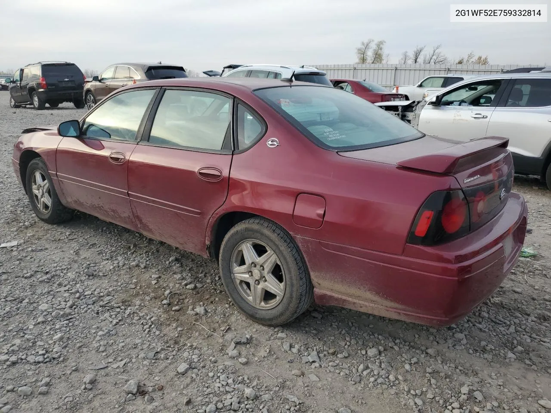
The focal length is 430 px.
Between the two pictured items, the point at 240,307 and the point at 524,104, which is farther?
the point at 524,104

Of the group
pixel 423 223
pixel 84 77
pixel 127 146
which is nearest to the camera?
pixel 423 223

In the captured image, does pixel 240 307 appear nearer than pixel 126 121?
Yes

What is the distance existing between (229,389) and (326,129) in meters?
1.63

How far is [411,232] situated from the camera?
2098mm

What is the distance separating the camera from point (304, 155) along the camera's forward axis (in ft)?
8.13

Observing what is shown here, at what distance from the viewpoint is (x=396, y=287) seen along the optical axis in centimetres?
220

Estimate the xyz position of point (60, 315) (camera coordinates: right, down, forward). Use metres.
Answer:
(-1.47, 0.75, 2.94)

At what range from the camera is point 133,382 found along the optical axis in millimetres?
2311

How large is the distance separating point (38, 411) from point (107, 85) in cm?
1329

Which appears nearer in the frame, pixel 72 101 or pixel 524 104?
pixel 524 104

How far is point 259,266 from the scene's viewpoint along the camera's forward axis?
2.72 metres

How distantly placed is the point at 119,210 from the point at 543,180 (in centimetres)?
575

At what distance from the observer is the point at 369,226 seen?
220 cm

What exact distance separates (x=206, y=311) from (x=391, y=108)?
8.54 meters

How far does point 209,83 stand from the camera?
10.4 ft

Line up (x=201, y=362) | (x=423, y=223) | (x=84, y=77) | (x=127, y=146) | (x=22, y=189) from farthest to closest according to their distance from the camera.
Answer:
(x=84, y=77), (x=22, y=189), (x=127, y=146), (x=201, y=362), (x=423, y=223)

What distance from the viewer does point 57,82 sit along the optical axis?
16422 mm

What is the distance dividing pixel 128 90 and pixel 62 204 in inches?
59.9

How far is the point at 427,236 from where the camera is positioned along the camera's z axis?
6.83ft

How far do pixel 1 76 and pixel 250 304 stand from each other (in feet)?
207

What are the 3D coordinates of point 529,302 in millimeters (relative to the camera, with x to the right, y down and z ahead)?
(1831, 690, 3107)

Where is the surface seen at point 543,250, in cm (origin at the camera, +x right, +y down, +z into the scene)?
(248, 41, 399)
